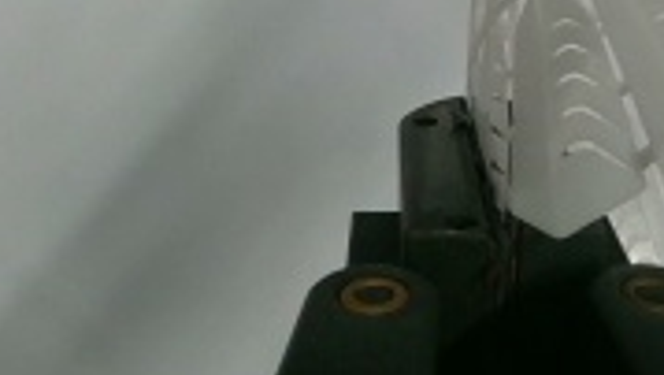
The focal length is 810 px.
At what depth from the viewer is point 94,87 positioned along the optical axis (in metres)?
0.27

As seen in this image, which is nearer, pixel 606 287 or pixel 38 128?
pixel 606 287

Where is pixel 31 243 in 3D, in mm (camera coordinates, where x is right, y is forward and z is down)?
(-95, 265, 17)

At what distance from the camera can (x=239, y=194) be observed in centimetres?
26.4

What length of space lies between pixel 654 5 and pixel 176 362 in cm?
20.9

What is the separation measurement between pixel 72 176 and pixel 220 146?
0.05 m

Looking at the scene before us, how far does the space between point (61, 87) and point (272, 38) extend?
0.07m

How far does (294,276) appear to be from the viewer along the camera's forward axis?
26.2cm

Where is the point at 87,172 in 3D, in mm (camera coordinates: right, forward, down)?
(-78, 266, -5)

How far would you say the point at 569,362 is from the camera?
8.3 centimetres

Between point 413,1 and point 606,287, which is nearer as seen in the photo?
point 606,287

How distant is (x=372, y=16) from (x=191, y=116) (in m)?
0.07

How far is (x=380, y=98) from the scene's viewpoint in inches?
10.47

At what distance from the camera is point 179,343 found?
0.856 feet

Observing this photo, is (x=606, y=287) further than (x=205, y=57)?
No

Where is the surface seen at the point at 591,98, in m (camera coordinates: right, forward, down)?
(0.028, 0.084, -0.010)

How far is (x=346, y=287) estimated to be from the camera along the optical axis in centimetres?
7.9

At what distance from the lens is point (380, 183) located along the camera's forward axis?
0.26 m

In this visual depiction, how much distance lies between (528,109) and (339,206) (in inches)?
7.00

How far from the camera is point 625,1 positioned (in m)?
0.08

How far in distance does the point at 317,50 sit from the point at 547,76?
0.19m
